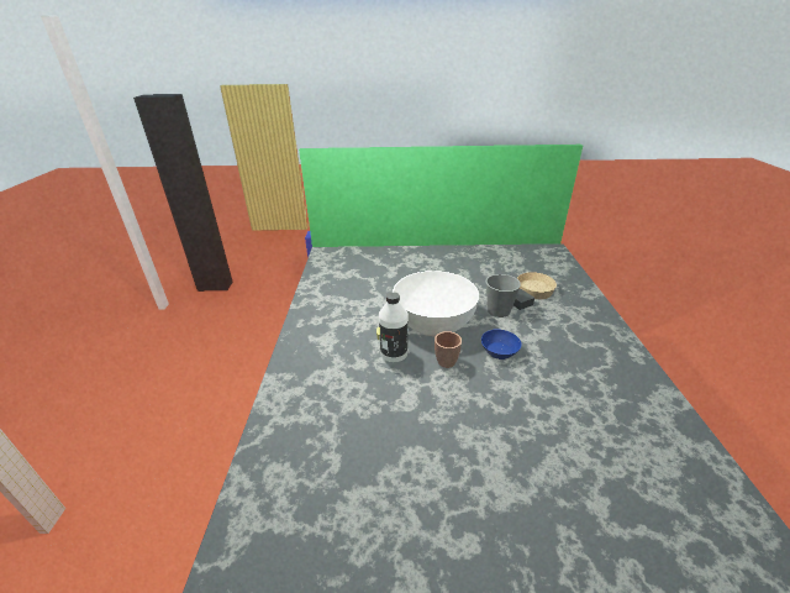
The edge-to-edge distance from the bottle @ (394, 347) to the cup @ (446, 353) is 0.07 metres.
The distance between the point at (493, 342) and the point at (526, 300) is 0.20 metres.
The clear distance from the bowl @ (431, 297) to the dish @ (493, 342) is 0.05 metres.
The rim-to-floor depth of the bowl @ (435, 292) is 0.09 metres.
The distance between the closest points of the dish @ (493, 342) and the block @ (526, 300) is 0.15 metres.
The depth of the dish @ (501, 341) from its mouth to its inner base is 0.03 metres.
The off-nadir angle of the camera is 57°.
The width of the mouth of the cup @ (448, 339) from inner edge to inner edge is 0.05 metres.
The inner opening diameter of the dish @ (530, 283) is 0.11 metres.
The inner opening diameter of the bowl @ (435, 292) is 0.21 metres.
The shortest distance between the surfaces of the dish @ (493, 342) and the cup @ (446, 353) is 0.06 metres.
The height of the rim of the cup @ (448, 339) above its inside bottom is 0.06 metres.
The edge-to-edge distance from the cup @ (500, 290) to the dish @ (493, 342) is 0.09 metres.
